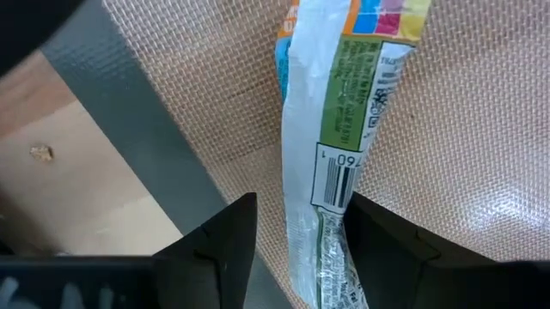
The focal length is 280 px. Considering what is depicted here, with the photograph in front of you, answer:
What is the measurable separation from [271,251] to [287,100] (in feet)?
0.284

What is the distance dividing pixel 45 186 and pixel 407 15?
15.0 cm

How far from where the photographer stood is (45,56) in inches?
3.74

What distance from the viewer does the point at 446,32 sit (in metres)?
0.093

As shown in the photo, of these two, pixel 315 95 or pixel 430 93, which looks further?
pixel 430 93

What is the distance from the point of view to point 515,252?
0.466 feet

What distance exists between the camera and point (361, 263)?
0.088 m

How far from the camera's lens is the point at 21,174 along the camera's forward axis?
11.7 centimetres

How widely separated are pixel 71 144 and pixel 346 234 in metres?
0.113

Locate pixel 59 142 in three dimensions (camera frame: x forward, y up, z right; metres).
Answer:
(0.110, 0.006, -0.087)

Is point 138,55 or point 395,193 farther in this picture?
point 395,193

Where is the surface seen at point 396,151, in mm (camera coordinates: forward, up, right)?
(114, 2, 49)

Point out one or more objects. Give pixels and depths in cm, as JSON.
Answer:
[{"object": "white barcode panel", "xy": [339, 150], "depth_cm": 8.0}]

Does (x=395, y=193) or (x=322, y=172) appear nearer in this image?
(x=322, y=172)

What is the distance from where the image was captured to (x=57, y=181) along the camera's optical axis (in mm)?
119

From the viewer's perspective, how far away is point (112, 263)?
35mm

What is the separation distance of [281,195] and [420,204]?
0.064m

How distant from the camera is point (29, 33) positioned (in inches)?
3.61
